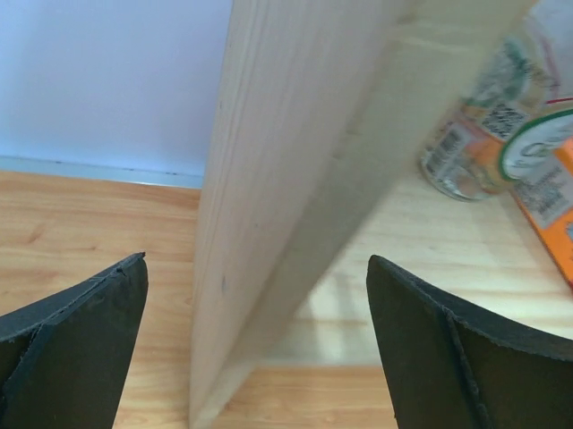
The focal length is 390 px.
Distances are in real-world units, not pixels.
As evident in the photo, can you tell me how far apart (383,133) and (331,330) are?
0.413 ft

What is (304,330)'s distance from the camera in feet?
0.560

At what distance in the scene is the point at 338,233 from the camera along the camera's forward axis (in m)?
0.088

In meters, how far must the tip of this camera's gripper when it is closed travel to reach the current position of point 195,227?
0.303

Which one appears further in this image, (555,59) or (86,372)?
(555,59)

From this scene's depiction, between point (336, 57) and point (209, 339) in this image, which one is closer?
point (336, 57)

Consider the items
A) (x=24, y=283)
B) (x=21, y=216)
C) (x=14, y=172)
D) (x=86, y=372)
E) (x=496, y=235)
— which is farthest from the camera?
(x=14, y=172)

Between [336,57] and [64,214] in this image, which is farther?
[64,214]

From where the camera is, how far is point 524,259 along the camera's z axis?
0.772 ft

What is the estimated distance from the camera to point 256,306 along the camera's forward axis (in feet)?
0.389

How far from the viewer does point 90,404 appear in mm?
97

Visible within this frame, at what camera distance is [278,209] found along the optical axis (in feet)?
0.330

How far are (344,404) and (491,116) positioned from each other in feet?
0.936

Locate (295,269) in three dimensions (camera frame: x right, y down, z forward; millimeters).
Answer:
(2, 14, 100)

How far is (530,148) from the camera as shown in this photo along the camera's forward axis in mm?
210

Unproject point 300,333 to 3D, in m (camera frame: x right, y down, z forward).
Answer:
(0.006, 0.052, 0.170)

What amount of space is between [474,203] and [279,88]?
0.191m

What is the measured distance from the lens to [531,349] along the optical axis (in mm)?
69

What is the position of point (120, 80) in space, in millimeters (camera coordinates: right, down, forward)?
(-169, -136, 382)

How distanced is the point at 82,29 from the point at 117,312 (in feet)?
1.069

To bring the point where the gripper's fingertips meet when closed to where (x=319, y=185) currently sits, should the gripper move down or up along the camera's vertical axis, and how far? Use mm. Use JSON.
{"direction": "up", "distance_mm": 25}

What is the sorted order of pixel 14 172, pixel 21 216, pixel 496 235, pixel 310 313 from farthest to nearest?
pixel 14 172 > pixel 21 216 > pixel 496 235 > pixel 310 313

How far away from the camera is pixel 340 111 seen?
68 millimetres

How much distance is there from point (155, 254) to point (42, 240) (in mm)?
114

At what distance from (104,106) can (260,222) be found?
1.188ft

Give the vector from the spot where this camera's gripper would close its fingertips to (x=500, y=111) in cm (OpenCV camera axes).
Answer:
(12.1, -7.2, 5.6)

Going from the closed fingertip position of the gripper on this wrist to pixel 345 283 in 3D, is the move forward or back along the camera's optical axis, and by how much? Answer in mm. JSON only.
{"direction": "forward", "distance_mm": 41}
